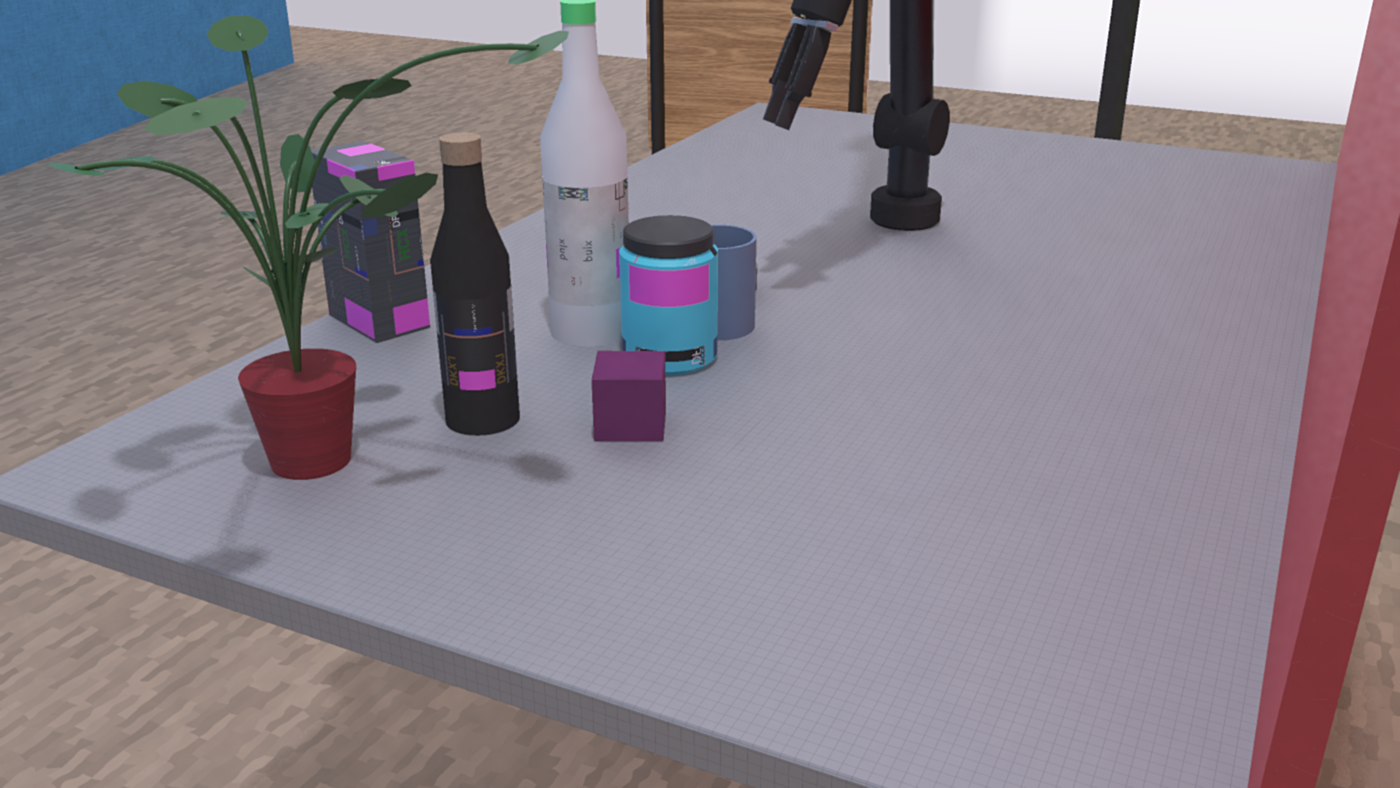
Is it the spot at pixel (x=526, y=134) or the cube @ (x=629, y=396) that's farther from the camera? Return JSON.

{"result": "spot at pixel (x=526, y=134)"}

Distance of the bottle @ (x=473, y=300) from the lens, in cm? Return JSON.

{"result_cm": 95.9}

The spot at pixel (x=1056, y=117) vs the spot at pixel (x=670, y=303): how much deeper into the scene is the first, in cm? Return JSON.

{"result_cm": 387.9}

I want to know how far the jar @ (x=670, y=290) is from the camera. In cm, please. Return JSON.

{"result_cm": 107.2}

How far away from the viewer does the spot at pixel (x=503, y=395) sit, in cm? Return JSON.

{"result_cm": 100.3}

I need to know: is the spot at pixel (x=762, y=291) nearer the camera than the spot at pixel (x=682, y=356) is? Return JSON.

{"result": false}

